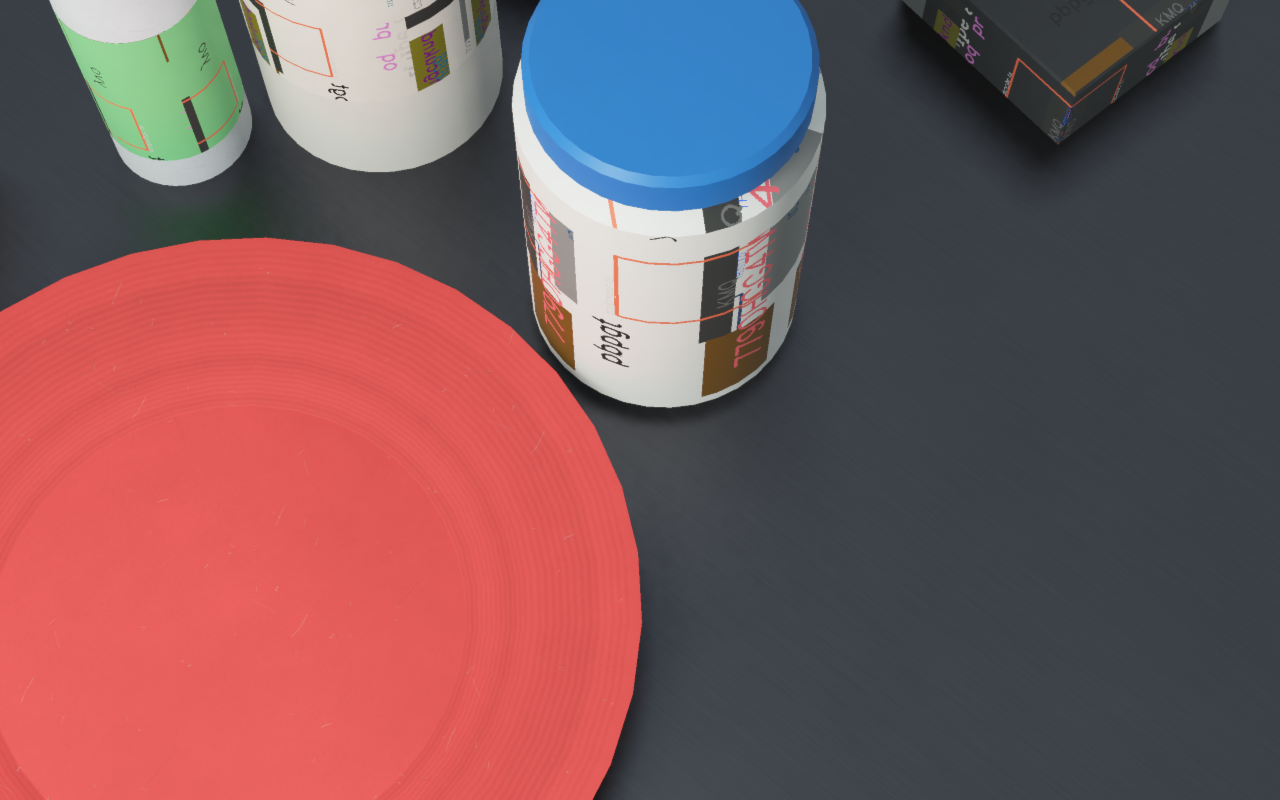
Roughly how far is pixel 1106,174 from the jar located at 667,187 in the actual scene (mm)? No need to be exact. Estimated: 205 millimetres.
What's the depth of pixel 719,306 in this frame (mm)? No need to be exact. Looks like 521 millimetres.
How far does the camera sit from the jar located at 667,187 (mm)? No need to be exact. It's roughly 466 millimetres from the lens.
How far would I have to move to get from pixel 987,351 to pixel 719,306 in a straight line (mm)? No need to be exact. approx 108 millimetres
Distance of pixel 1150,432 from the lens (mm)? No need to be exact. I'd say 578 millimetres.
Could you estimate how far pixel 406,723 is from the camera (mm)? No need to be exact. 536 millimetres.
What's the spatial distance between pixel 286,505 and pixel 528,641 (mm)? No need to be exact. Somewhere around 83 millimetres.
